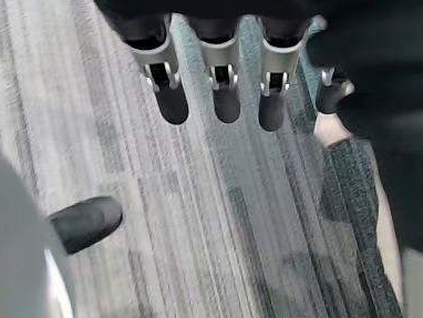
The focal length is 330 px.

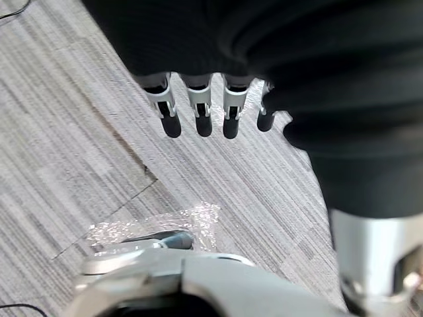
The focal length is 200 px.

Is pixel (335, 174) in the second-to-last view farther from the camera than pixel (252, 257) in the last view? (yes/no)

yes

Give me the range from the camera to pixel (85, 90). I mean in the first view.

55.1cm

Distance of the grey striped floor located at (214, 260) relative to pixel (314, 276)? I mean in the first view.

17.7cm

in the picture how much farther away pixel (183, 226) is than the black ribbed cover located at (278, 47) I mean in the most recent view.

44.2cm

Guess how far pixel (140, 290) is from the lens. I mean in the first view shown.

50.9cm

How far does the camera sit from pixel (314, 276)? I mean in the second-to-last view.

54.8cm

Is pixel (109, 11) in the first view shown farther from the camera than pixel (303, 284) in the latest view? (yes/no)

no

